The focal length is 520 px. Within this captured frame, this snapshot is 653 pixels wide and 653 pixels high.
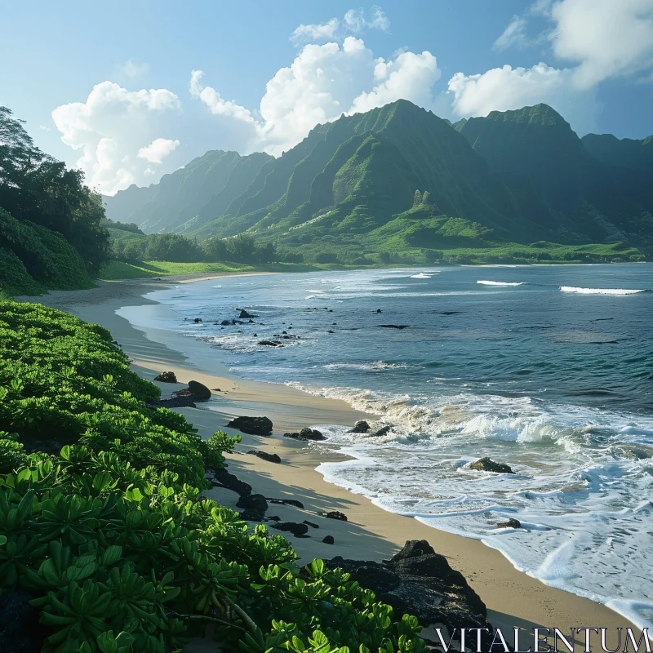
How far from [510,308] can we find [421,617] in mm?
50009

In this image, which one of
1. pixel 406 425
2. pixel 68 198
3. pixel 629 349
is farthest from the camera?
pixel 68 198

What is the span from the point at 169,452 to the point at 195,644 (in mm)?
3355

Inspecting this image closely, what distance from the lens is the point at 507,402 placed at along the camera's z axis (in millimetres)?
16734

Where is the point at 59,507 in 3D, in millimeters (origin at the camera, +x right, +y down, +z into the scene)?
(-1403, 949, 2713)

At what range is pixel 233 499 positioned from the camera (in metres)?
6.86

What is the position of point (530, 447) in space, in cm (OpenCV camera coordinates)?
(478, 284, 1212)

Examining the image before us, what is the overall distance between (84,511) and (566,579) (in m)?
5.75

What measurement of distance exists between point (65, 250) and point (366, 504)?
5310 cm

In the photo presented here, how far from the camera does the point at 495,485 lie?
30.7ft

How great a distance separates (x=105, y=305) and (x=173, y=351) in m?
22.0

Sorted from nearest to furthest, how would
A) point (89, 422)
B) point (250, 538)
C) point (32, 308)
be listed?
point (250, 538) < point (89, 422) < point (32, 308)

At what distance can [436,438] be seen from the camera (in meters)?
12.8

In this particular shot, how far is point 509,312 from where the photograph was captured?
4728 centimetres

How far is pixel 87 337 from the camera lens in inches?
525

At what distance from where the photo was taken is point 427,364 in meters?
23.6

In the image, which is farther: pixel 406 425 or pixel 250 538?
pixel 406 425

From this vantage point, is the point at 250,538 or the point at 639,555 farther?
the point at 639,555

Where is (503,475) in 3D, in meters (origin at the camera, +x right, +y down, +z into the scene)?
(3.38, 2.85, 9.90)

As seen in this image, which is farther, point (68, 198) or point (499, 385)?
point (68, 198)

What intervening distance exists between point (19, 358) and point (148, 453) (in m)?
5.32

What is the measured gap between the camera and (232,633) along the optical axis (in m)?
2.85

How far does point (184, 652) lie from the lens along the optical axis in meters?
2.85
